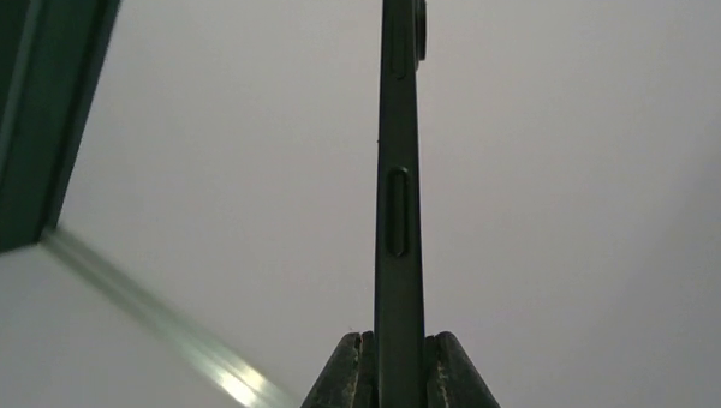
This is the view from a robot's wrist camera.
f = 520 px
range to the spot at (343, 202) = 21.7 in.
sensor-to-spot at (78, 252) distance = 27.3 in.
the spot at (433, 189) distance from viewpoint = 20.2 in.
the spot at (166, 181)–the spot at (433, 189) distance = 12.9 in.
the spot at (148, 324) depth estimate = 25.9 in.
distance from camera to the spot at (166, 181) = 25.0 in.
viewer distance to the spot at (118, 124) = 25.4 in.
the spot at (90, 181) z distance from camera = 26.9 in.
